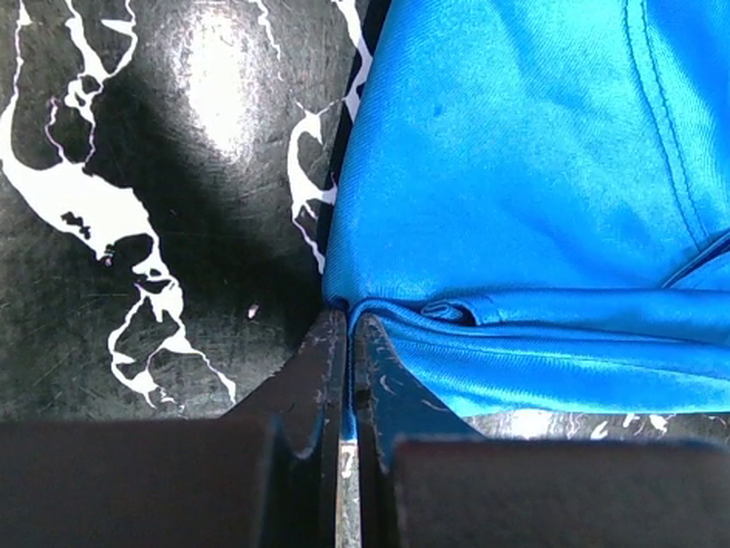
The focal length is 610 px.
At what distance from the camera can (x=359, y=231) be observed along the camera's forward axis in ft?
0.46

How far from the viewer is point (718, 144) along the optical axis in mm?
180

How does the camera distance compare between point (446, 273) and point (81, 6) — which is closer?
point (81, 6)

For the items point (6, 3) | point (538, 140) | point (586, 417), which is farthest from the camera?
point (586, 417)

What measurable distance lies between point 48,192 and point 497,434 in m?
0.09

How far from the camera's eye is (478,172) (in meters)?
0.15

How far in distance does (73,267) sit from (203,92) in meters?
0.04

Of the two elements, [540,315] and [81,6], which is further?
[540,315]

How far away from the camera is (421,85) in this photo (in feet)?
0.43

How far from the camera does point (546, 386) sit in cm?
17.4

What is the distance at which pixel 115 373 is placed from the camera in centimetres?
13.4

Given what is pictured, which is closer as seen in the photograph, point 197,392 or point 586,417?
point 197,392

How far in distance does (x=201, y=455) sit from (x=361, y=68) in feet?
0.35

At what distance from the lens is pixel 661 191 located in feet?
0.58

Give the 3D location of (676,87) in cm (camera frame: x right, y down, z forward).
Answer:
(8.6, -5.1, 16.3)

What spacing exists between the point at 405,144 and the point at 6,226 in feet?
0.27

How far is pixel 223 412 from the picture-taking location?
84 millimetres

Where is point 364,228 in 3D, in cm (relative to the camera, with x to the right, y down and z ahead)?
(0.0, -1.1, 13.9)

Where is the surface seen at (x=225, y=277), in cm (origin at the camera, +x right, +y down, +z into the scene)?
(-3.1, 0.1, 13.6)

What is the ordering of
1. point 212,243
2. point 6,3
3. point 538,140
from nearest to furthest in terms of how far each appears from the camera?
1. point 6,3
2. point 212,243
3. point 538,140

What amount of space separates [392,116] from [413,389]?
61 mm

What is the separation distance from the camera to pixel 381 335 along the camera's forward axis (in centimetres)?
13.1
